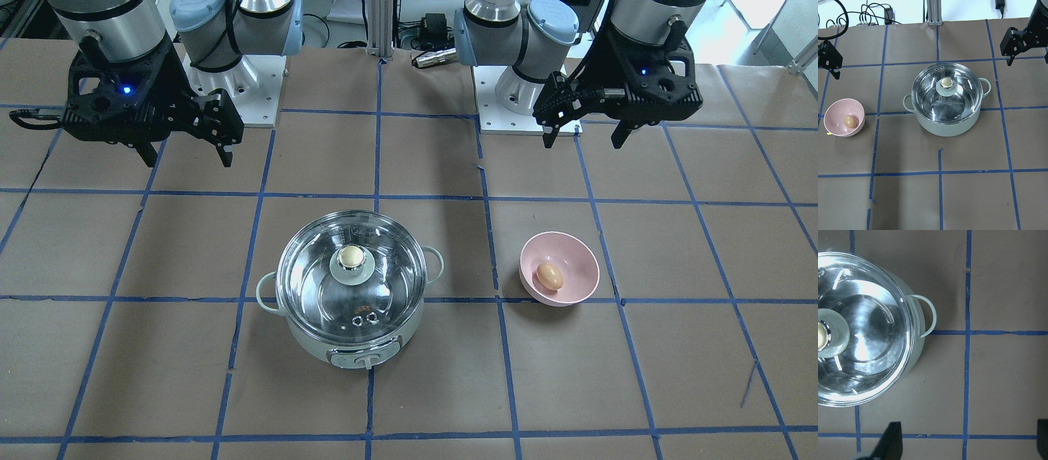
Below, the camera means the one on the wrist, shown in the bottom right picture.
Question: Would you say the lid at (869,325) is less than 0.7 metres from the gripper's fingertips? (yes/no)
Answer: Yes

